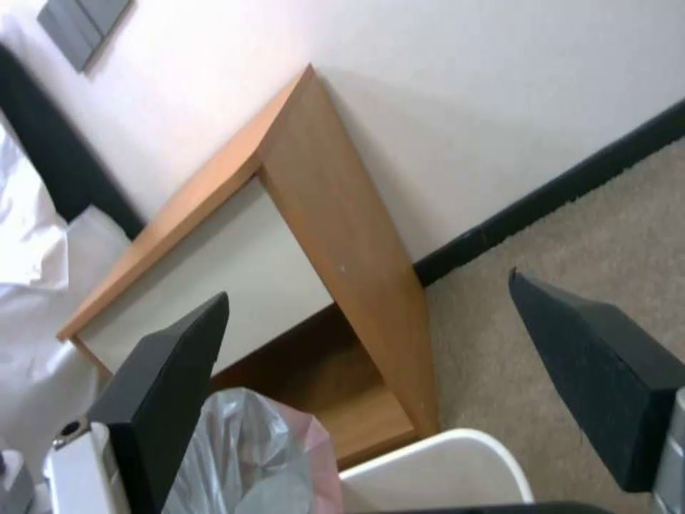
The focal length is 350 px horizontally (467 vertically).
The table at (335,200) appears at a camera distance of 19 inches.
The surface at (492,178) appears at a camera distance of 27 inches.
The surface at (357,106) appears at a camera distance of 26 inches.
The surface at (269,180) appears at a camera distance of 14 inches.
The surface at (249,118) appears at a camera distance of 27 inches.
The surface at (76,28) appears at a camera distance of 25 inches.
